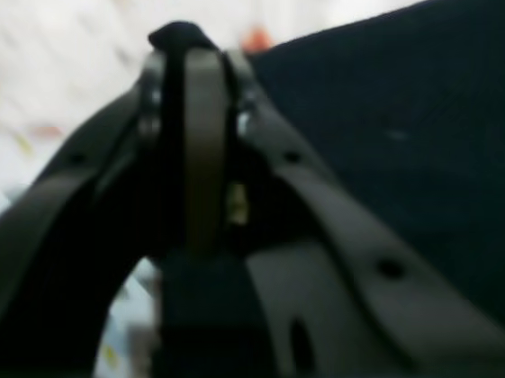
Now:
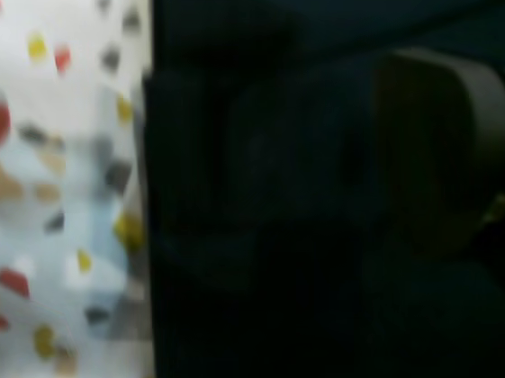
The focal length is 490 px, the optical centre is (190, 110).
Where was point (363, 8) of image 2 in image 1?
hidden
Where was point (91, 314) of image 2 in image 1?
out of view
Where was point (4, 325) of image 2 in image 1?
out of view
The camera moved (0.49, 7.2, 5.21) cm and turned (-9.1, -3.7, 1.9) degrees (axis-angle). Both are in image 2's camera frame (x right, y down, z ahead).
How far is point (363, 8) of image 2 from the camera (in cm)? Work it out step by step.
Same point in image 1: hidden, so can't triangulate
Depth ≈ 15.1 cm
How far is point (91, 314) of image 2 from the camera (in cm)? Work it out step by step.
Same point in image 1: out of view, so can't triangulate
Depth ≈ 18.0 cm
